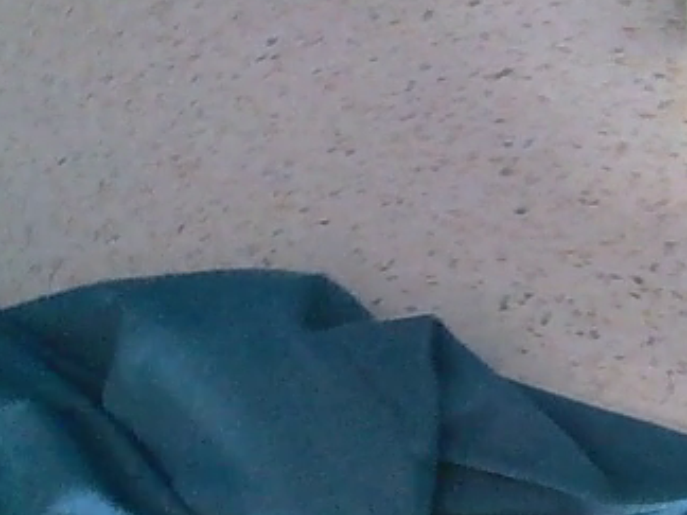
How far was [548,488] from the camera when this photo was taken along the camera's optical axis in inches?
9.74

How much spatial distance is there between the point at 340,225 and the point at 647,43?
0.14m

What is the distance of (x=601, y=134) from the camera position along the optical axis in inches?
11.92

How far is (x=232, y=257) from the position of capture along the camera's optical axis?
34.3 cm

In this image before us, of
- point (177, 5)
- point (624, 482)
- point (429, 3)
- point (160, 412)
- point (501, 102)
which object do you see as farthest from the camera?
point (177, 5)

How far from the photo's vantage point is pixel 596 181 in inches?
11.68

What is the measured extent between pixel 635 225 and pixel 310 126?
5.56 inches

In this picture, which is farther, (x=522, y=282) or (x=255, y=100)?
(x=255, y=100)

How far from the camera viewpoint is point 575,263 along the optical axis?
0.29 metres

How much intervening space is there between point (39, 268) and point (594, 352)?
0.786 feet

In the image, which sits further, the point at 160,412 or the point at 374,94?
the point at 374,94

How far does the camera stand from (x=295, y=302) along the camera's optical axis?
281 millimetres

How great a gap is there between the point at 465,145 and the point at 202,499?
0.16m

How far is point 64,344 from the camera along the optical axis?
319 millimetres

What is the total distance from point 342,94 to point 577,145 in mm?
103

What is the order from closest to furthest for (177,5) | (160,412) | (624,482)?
1. (624,482)
2. (160,412)
3. (177,5)

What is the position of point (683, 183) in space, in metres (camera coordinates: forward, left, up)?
(0.284, -0.121, 0.027)

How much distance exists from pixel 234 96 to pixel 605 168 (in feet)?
0.54

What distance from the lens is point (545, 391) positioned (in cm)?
27.3

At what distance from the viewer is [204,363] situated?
0.916 feet

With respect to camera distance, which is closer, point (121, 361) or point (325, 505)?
point (325, 505)

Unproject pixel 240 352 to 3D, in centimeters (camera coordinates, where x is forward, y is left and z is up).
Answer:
(27.6, 3.3, -3.1)

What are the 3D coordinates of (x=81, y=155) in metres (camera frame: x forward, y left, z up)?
(0.392, 0.116, 0.046)
